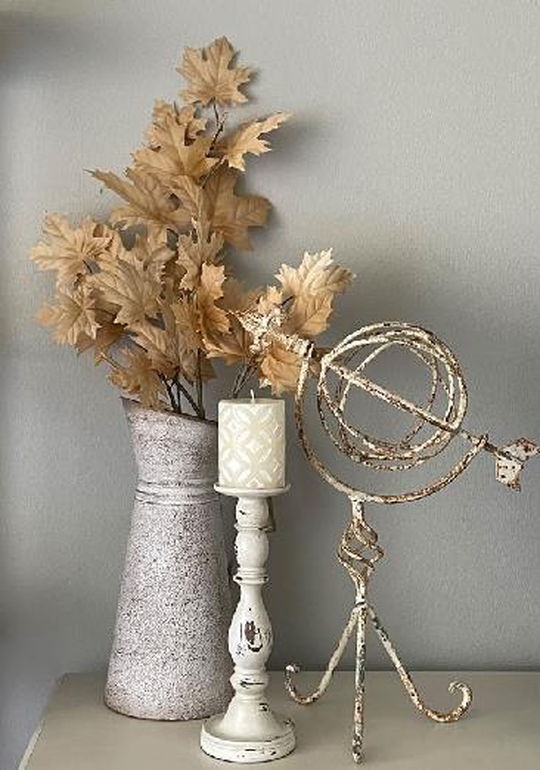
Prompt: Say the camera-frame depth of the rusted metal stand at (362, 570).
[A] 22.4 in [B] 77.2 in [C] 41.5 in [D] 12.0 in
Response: [B]

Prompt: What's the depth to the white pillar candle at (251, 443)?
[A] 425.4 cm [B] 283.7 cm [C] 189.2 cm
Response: [C]

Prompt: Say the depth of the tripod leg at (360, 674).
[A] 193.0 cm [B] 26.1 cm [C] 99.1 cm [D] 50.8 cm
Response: [A]

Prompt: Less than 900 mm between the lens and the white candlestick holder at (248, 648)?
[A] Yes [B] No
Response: [B]

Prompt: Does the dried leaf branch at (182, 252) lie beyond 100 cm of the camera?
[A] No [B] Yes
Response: [B]

